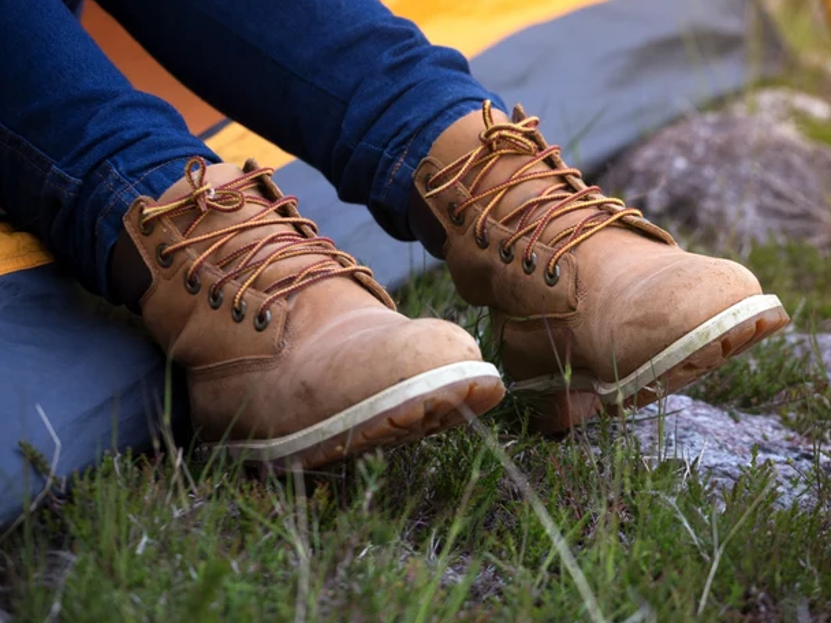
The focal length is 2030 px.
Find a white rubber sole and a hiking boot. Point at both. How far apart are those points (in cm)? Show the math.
White rubber sole: at (364, 416), depth ≈ 92.8 cm
Hiking boot: at (287, 328), depth ≈ 97.1 cm
Gap in the image plane ≈ 5.7 cm
Depth gap = 97.1 - 92.8 = 4.3 cm
Total distance = √(gap in the image plane² + depth gap²) = √(5.7² + 4.3²) = 7.1 cm
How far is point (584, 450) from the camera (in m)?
1.037
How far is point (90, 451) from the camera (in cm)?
95.6
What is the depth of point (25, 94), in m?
1.002
